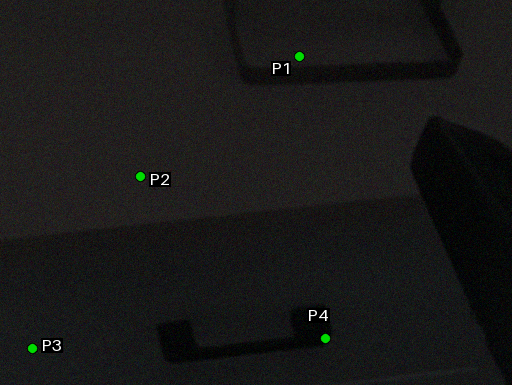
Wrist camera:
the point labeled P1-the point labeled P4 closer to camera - The point labeled P1
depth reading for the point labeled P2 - 343 mm
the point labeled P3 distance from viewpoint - 427 mm
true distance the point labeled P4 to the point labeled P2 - 187 mm
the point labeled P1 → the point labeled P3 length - 214 mm
